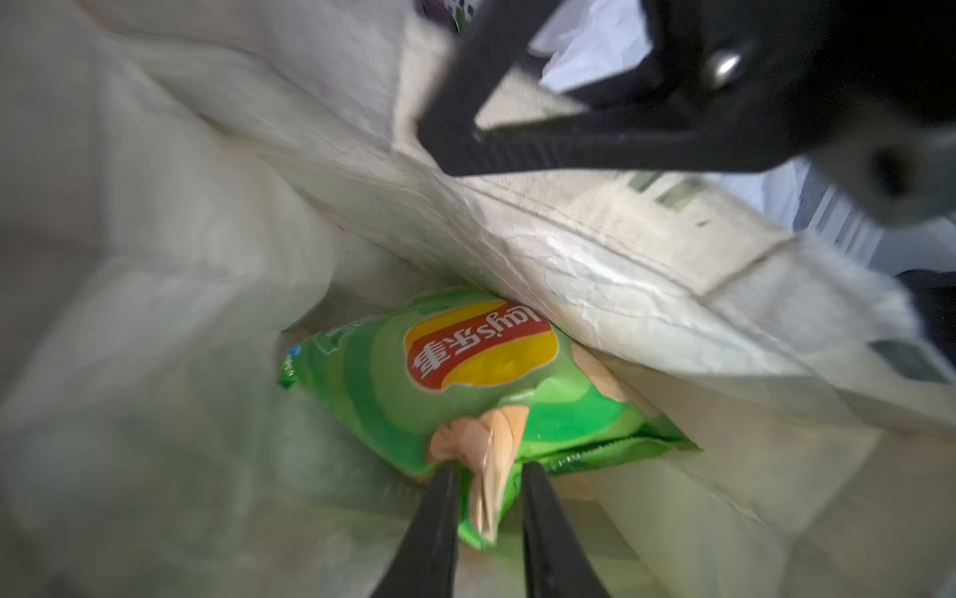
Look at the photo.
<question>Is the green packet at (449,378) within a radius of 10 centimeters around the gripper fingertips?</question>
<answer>yes</answer>
